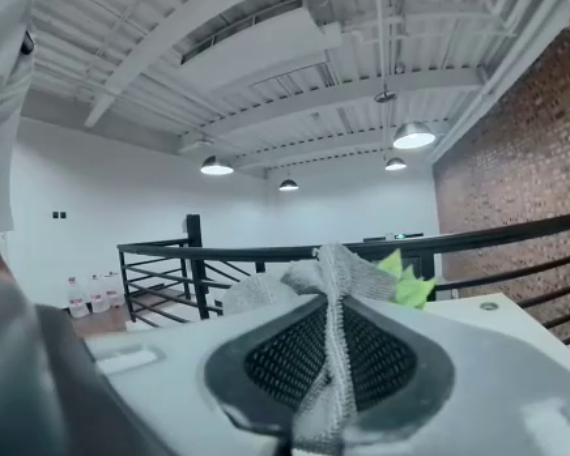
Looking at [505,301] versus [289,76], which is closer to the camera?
[505,301]

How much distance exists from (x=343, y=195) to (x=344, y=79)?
11.706 ft

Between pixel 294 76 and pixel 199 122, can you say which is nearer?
pixel 294 76

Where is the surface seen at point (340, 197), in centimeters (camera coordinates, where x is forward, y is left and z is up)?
(545.7, -157.6, 85.1)

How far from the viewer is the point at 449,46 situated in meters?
1.17

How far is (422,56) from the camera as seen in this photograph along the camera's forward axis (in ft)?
4.81

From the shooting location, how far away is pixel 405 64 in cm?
167.3

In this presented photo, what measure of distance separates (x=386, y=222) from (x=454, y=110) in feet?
11.14

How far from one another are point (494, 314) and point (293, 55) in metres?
2.26

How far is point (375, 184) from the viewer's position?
500.0cm

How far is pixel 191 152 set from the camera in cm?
411.9

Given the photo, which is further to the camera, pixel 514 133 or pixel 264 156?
pixel 264 156

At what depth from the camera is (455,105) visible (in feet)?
7.62

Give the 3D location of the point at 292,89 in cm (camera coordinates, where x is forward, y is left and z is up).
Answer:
(246.8, -1.4, 199.1)

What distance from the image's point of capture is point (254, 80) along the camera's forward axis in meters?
1.85

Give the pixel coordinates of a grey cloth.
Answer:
(332, 353)

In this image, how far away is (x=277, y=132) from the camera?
156.45 inches

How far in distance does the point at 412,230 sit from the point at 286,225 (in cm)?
377.2
